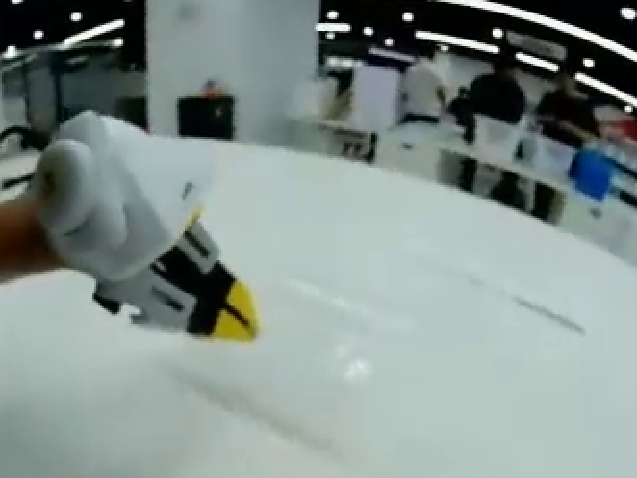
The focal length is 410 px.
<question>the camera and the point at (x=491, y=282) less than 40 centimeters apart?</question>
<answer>no</answer>
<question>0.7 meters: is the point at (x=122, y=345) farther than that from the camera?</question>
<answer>no</answer>
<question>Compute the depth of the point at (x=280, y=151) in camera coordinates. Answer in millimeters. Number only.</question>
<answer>1328</answer>
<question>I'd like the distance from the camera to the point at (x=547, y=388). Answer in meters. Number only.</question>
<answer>0.357</answer>
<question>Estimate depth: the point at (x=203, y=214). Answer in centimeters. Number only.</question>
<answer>67.4</answer>
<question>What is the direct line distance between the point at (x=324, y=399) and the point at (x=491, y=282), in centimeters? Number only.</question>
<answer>37.8</answer>
